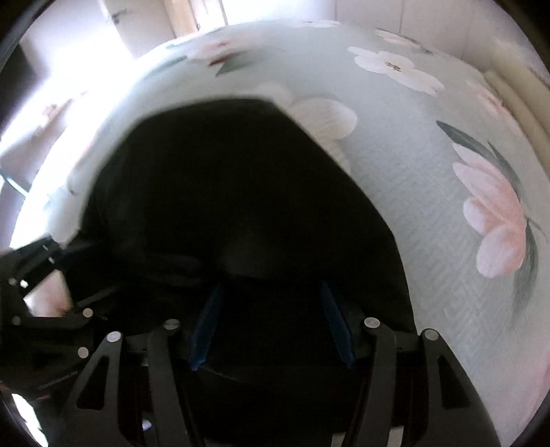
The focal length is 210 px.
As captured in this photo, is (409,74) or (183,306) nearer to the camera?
(183,306)

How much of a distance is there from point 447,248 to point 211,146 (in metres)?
0.189

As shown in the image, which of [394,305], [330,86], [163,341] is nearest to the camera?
[163,341]

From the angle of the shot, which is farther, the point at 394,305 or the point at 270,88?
the point at 270,88

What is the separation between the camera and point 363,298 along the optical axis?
0.105 meters

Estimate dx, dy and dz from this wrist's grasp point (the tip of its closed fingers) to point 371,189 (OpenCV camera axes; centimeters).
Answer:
(7.3, -6.7, 2.2)

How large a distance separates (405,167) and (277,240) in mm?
136

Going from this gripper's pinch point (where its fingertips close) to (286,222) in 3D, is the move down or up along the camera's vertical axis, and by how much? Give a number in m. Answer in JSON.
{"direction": "up", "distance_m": 0.040}

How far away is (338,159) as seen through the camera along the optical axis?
165mm

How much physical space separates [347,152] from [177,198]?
0.139 m

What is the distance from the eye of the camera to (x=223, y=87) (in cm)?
22.9

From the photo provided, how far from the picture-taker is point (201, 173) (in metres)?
0.121

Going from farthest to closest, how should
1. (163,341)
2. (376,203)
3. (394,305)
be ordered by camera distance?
(376,203)
(394,305)
(163,341)

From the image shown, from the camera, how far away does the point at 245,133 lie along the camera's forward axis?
0.130 meters

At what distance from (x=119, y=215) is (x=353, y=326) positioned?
0.148 m

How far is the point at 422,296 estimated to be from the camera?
0.380 feet

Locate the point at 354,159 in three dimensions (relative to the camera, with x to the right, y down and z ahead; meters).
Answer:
(0.066, -0.058, 0.164)

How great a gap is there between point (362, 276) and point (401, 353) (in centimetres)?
5.4

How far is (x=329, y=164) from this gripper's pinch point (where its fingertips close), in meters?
0.085

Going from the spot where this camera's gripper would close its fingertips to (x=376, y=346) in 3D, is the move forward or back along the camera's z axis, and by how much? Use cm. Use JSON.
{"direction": "back", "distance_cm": 6.7}

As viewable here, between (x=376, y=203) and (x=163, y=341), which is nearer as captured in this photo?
(x=163, y=341)

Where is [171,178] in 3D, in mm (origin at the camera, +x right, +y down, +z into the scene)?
(-65, -31, 119)

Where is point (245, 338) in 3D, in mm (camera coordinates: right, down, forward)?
(-16, 58, 101)

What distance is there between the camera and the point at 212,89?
230mm

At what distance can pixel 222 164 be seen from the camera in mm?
123

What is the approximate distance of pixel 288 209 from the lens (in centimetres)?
11.8
